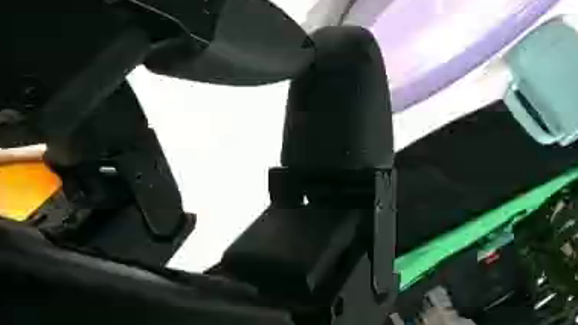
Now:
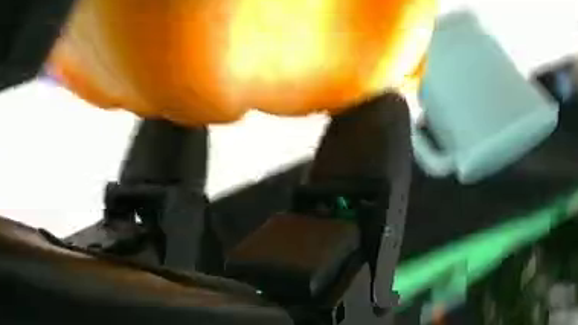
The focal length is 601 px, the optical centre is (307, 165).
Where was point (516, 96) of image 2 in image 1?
out of view
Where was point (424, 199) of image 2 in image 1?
[489, 155]
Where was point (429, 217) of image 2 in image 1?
[495, 171]
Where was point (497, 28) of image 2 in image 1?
[575, 21]
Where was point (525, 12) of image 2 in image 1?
out of view
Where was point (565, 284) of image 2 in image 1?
out of view
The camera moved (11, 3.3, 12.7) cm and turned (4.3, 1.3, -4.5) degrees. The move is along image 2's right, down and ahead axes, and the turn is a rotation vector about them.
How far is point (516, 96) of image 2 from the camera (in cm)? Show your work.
Same point in image 1: out of view, so can't triangulate
Estimated depth ≈ 39.0 cm
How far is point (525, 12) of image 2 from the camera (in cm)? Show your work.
Same point in image 1: out of view, so can't triangulate
Estimated depth ≈ 48.2 cm
